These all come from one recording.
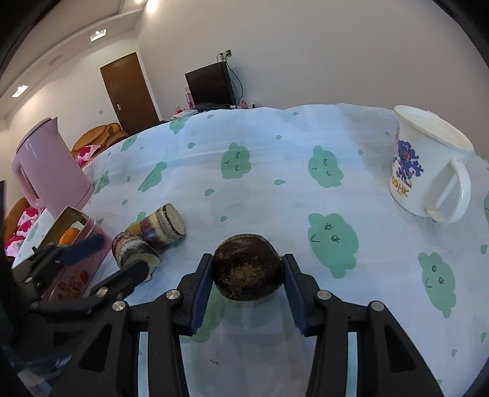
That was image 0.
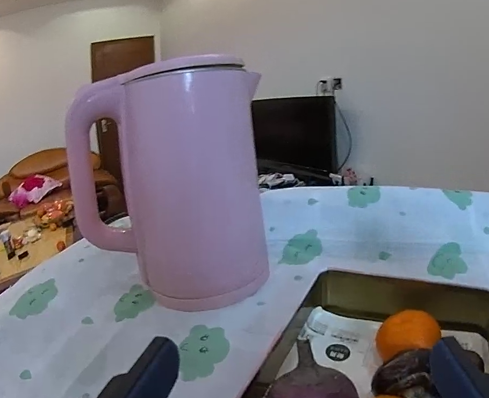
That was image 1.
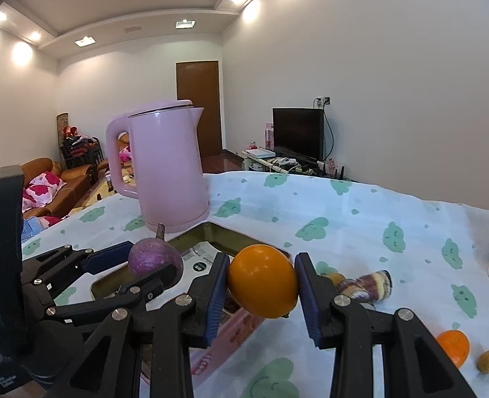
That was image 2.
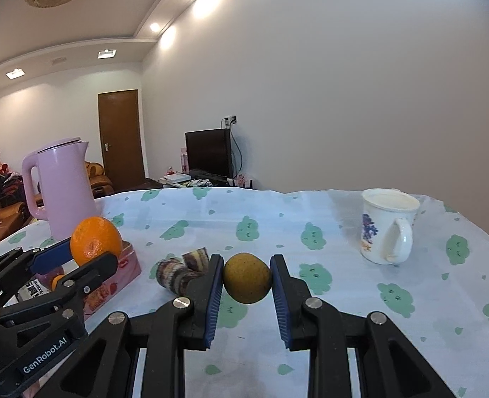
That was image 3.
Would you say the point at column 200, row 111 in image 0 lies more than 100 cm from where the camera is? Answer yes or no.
Yes.
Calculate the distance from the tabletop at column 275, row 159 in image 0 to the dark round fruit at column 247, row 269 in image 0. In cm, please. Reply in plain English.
Around 17.8 cm, point to point.
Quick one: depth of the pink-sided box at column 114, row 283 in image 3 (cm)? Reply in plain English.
Roughly 23.9 cm.
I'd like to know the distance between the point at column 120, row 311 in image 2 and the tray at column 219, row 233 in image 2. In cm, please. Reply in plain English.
Best guess: 24.8 cm.
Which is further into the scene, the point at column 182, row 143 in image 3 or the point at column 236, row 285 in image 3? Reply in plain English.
The point at column 182, row 143 in image 3 is the more distant one.
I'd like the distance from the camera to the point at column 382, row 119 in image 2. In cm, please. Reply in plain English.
It's about 118.5 cm away.
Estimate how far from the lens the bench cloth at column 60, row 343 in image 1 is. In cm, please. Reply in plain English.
25.3 cm.
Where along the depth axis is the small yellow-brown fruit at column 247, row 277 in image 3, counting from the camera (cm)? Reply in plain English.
10.2 cm.
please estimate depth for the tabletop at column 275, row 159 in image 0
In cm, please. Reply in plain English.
Depth: 24.5 cm.
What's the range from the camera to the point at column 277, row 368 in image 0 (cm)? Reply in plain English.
Its depth is about 8.7 cm.
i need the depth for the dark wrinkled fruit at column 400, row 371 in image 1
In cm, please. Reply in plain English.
Somewhere near 14.7 cm.
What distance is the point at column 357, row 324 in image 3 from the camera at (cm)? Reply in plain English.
The camera is 6.4 cm from the point at column 357, row 324 in image 3.
